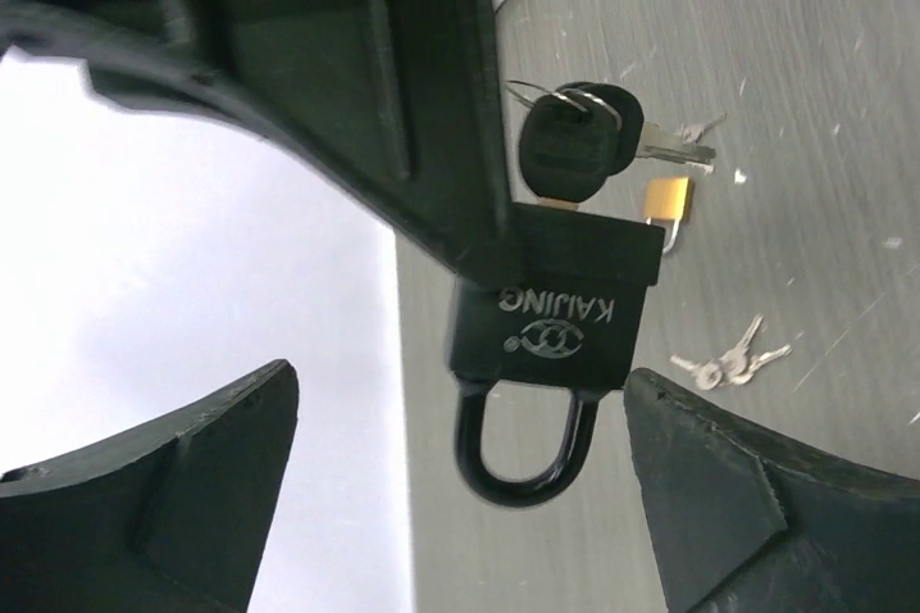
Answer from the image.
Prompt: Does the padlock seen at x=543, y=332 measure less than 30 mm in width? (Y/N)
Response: N

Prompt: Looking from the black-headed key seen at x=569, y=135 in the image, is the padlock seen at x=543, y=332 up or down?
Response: Down

